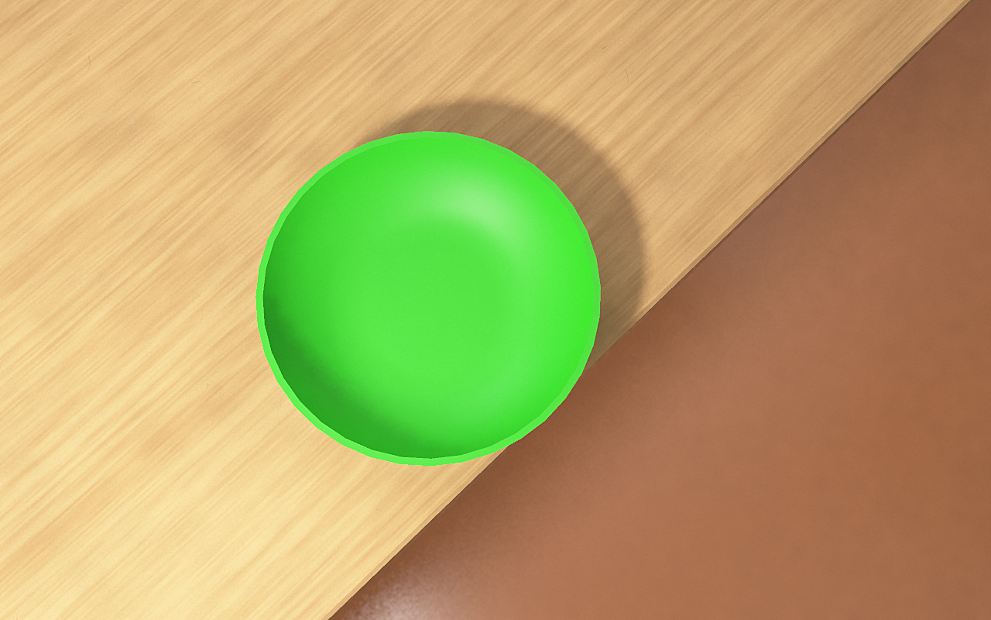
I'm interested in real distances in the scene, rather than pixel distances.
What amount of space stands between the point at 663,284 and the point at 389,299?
126 mm

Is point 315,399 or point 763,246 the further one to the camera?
point 763,246

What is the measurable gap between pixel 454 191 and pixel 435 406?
9.8cm

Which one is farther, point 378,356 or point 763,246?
point 763,246

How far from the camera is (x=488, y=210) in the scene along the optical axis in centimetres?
44.9

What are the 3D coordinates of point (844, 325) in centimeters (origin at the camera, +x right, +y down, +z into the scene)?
(46.1, 2.1, 130.2)

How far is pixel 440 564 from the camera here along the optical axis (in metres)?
1.227

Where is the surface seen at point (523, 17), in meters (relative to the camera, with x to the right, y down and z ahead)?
(0.014, -0.143, 0.482)

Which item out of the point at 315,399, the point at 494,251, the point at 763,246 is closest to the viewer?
the point at 315,399

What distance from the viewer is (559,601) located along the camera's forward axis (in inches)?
47.96

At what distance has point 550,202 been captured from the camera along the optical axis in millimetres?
432

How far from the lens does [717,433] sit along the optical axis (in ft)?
4.159

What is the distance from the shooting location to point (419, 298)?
1.461ft

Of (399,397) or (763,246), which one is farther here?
(763,246)

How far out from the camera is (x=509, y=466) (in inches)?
49.43

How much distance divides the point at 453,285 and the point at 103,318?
15.9cm

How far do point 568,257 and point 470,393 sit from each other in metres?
0.074

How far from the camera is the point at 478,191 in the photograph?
0.447 meters

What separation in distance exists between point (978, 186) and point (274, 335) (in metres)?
1.213

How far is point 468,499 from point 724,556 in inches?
12.90

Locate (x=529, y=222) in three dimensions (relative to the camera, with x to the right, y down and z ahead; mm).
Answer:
(15, -40, 443)

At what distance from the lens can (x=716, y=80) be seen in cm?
47.6

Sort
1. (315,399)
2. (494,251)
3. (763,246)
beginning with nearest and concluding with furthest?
(315,399) < (494,251) < (763,246)
